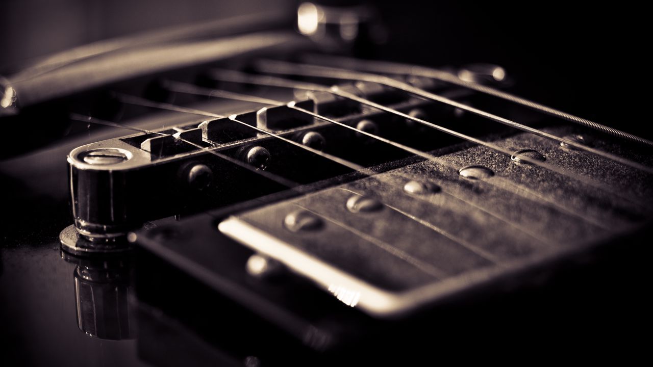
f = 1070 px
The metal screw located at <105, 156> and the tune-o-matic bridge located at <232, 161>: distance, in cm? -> 2.3 cm
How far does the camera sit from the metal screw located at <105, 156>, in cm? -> 19.7 cm
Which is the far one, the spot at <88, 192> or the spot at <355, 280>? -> The spot at <88, 192>
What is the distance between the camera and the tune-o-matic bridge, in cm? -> 20.1 cm
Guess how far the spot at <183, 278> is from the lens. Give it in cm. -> 16.7 cm
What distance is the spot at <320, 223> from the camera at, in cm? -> 17.1 cm
